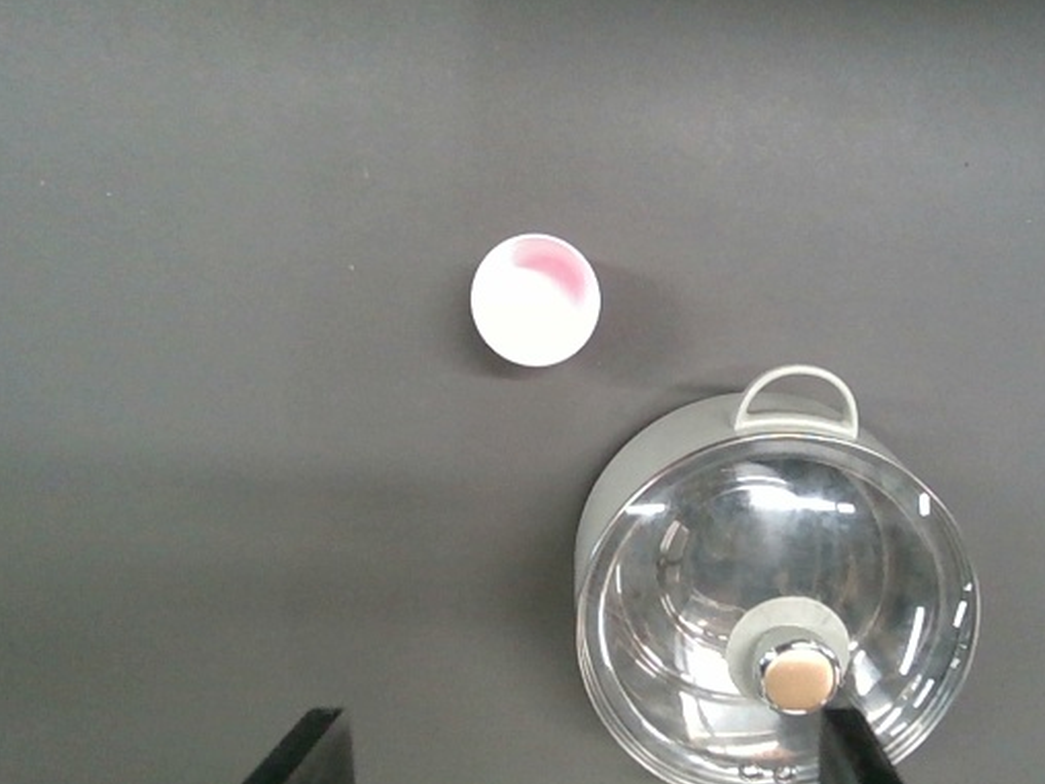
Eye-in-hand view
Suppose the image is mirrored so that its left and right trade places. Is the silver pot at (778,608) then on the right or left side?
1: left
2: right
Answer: 1
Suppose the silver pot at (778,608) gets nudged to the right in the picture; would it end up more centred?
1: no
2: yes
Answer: 1
